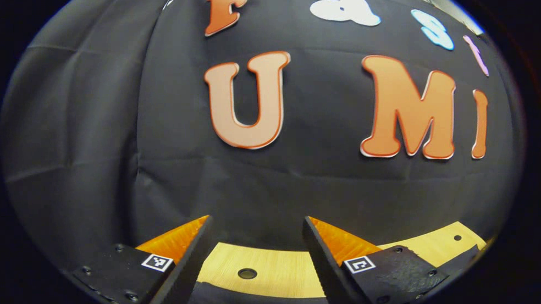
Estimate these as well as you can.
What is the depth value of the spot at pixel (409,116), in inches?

12.1

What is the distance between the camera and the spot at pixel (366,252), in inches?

3.2

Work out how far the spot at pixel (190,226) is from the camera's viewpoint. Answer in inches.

4.6

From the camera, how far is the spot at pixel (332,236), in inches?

4.2

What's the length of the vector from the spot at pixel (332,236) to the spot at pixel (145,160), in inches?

25.6

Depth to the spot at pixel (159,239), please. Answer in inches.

3.5

